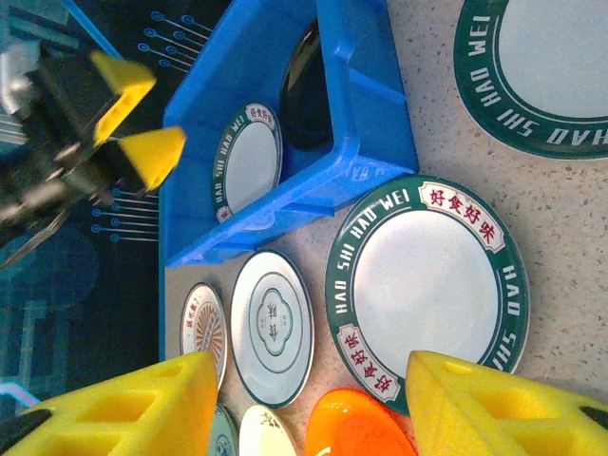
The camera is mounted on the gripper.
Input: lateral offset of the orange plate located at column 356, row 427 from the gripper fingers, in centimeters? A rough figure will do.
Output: right: 4 cm
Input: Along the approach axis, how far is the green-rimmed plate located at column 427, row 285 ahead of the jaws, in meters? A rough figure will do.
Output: roughly 0.17 m
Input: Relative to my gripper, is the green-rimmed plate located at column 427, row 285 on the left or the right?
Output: right
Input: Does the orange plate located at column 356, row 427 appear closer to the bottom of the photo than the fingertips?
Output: yes
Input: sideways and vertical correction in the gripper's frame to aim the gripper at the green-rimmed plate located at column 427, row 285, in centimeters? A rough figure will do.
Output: right: 9 cm, then down: 9 cm
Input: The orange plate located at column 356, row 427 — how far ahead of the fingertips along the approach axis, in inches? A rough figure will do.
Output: roughly 6 in
